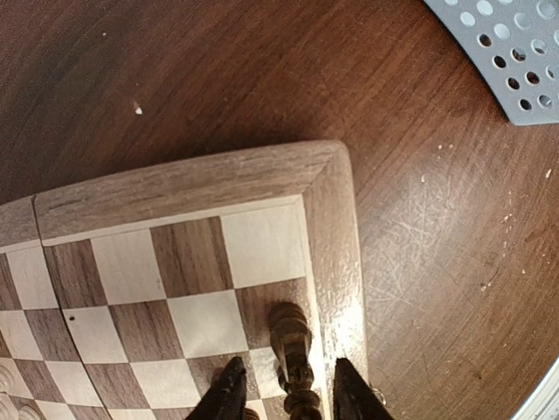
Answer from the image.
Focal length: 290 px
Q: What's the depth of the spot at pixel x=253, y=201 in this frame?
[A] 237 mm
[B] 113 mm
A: B
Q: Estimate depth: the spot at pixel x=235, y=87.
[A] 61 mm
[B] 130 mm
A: B
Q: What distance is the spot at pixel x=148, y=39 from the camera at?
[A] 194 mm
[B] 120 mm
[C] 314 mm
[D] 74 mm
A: B
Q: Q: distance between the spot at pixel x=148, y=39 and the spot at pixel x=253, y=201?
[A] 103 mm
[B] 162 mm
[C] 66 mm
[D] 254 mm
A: A
